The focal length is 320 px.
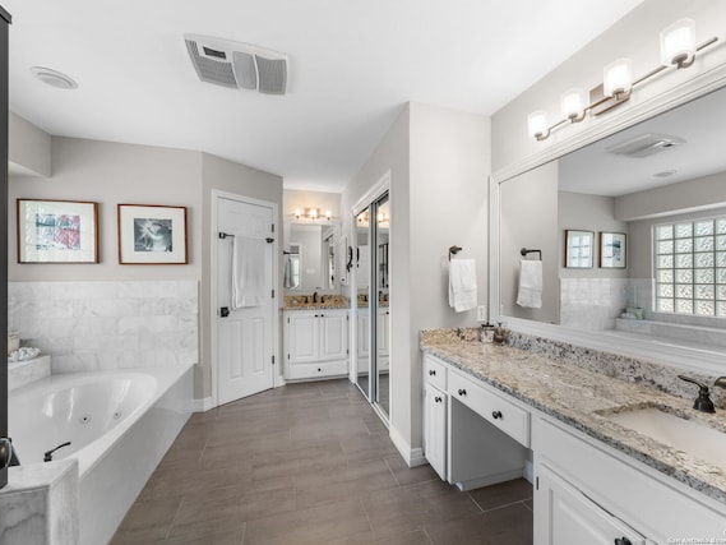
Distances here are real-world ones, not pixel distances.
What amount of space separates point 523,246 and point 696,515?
1.52 m

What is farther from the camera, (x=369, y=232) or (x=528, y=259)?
(x=369, y=232)

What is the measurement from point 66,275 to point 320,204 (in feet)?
9.15

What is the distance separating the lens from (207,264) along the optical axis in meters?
3.12

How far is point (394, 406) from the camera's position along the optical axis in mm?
2450

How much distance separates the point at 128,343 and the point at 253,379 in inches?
47.7

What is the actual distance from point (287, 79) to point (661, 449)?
235 cm

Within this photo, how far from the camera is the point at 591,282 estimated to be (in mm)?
1614

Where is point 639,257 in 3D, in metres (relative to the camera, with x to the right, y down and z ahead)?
(1.24, -0.07, 1.39)

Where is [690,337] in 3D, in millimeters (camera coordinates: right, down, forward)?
(1313, 260, 1238)

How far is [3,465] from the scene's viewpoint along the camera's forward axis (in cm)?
67

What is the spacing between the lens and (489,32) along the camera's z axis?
1539mm

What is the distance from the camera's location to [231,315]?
332 centimetres

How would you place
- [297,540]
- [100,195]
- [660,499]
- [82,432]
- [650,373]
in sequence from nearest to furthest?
[660,499]
[650,373]
[297,540]
[82,432]
[100,195]

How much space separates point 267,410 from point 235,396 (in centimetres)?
46

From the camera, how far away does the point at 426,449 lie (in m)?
2.12

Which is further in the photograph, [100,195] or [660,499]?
[100,195]

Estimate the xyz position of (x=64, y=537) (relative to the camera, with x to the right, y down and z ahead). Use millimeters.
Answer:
(-719, 641, 777)

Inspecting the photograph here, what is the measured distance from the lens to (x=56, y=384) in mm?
2496

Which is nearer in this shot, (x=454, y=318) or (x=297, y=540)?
(x=297, y=540)

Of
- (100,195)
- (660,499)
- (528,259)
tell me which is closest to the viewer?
(660,499)

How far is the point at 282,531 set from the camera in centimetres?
163

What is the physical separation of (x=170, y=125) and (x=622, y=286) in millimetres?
3209
